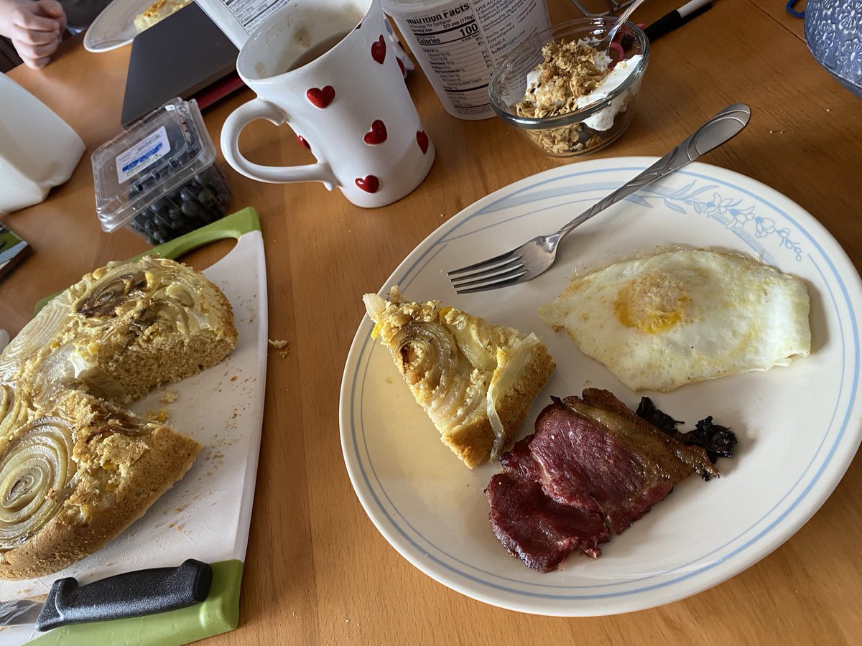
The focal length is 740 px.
Camera-wise, the fried egg or the stainless steel fork, which is closer?
Answer:
The fried egg.
Which is farther away in this picture, the charred bacon bit at (694, 438) or the glass bowl?
Answer:
The glass bowl.
Determine whether the cornbread slice with onion at (462, 370) is positioned at a distance of less than 0.8 m from the camera.
Answer:
Yes.
